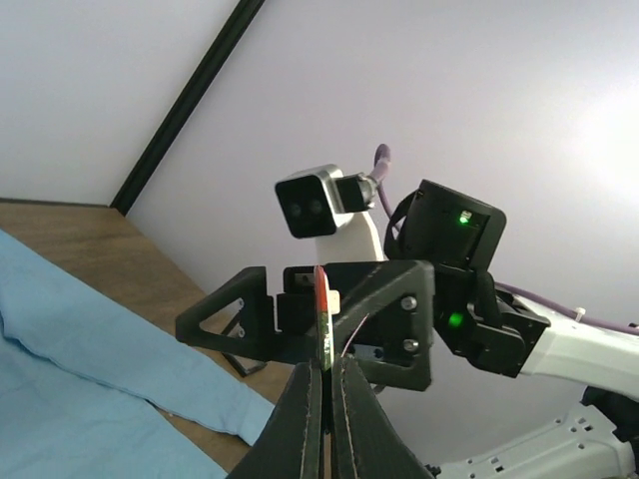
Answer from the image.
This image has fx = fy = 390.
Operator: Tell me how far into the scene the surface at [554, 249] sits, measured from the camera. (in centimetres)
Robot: Approximately 68.0 cm.
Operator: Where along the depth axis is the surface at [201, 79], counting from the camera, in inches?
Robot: Roughly 32.6 in from the viewpoint.
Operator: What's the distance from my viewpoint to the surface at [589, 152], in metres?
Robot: It's about 0.659 m away.
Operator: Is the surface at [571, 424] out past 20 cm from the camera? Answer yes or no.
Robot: Yes
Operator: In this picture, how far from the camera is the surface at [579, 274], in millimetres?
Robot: Approximately 671 mm.
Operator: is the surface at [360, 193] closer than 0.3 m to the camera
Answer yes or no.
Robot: Yes
